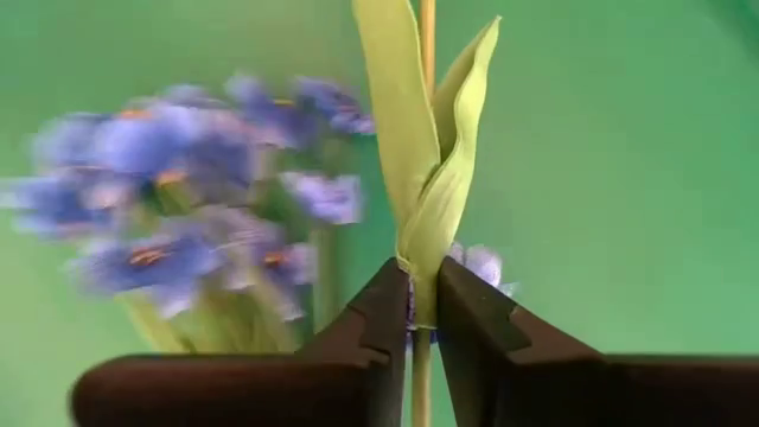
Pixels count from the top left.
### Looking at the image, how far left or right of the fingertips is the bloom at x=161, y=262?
9.7 cm left.

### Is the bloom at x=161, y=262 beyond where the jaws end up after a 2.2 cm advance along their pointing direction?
Yes.

